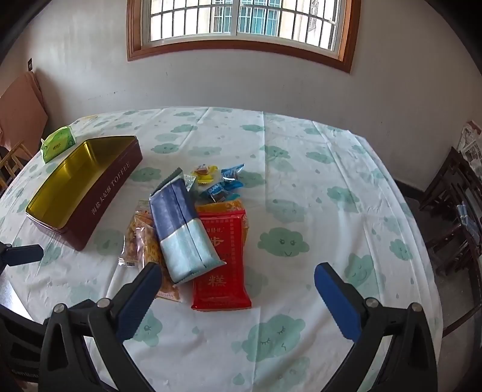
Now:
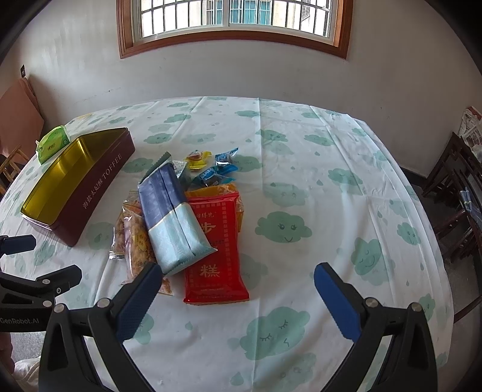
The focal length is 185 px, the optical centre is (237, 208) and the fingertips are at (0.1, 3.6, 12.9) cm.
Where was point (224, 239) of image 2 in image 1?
[231, 253]
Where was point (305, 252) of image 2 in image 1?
[303, 266]
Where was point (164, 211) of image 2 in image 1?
[176, 224]
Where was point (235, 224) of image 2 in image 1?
[241, 239]
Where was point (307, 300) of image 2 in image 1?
[303, 309]
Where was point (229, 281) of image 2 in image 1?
[234, 290]
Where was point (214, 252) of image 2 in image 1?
[222, 265]
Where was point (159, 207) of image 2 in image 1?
[171, 220]
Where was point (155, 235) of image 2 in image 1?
[167, 246]
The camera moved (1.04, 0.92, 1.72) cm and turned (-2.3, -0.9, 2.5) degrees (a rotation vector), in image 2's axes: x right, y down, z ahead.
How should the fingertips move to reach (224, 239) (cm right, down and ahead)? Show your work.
Same point in image 1: (231, 253)
Lens distortion: small
Without the rotation = (231, 253) rotated by (2.3, 0.9, -2.5) degrees = (236, 245)
Disparity in x = 236 - 224 = 12 px
Pixels from centre = 236 - 237 = -1 px
Depth = (focal length * move right - pixels from centre * move ahead) / disparity = (185 * 1.04 - (-1) * 1.72) / 12 = (192.4 - (-1.72)) / 12 = 194.12 / 12 = 16.2 cm
Right of the camera = (x - centre x) * depth / focal length = (224 - 237) * 16.2 / 185 = -1.1 cm
Down from the camera = (y - centre y) * depth / focal length = (239 - 208) * 16.2 / 185 = 2.7 cm
From the fingertips = (right, down, depth) - fingertips = (-1.1, 2.7, 16.2) - (0.1, 3.6, 12.9) = (-1.2, -0.9, 3.3) cm
Between the fingers? no
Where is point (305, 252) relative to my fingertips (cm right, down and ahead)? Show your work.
Same point in image 1: (303, 266)
Lens distortion: small
Without the rotation = (303, 266) rotated by (2.3, 0.9, -2.5) degrees = (308, 255)
Disparity in x = 308 - 305 = 3 px, too small to triangulate
Estimated depth: about 19.4 cm
Right of the camera: about 7.7 cm
Down from the camera: about 5.0 cm
From the fingertips = (right, down, depth) - fingertips = (7.7, 5.0, 19.4) - (0.1, 3.6, 12.9) = (7.6, 1.4, 6.5) cm
Between the fingers? no
